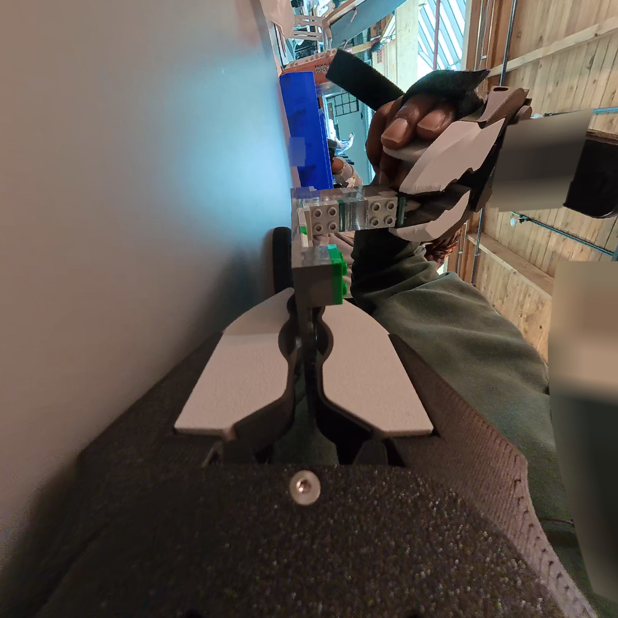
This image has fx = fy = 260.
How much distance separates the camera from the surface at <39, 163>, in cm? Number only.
7.2

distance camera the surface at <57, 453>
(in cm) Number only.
6.8

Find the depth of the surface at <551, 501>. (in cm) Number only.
16.9

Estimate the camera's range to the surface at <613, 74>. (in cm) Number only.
243.2

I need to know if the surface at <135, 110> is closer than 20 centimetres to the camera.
yes

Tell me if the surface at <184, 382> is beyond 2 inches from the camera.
yes

